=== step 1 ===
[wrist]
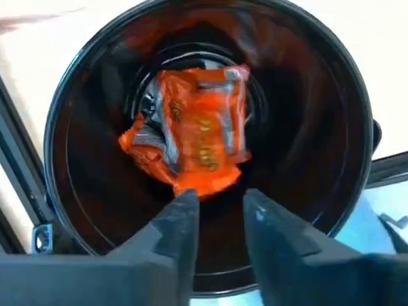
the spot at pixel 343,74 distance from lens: 11.9 cm
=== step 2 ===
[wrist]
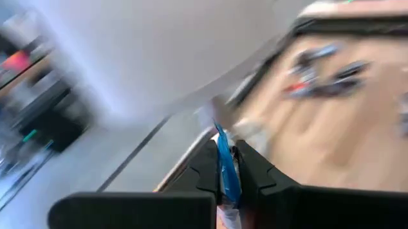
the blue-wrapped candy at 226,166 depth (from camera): 8.8 cm
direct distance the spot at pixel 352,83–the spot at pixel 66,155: 290.3 cm
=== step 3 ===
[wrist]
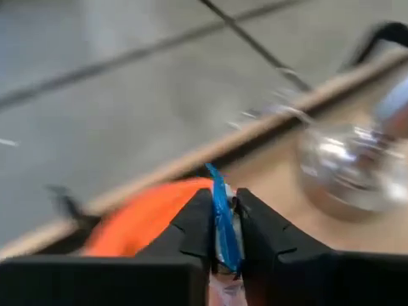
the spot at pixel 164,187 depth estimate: 22.6 cm
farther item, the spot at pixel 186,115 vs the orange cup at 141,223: The spot at pixel 186,115
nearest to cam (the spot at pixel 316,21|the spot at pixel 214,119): The spot at pixel 214,119
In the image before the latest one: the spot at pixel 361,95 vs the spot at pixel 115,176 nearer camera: The spot at pixel 361,95
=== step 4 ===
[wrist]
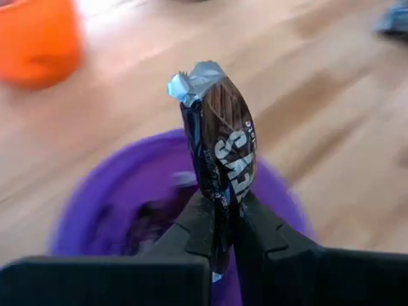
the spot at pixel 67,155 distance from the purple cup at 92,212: 12.4 cm
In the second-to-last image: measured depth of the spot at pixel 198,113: 158.3 cm
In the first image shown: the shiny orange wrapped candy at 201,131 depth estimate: 19.2 cm
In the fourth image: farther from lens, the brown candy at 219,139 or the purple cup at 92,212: The purple cup
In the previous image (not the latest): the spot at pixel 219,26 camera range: 206.9 cm
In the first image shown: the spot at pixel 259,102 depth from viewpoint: 20.1 cm
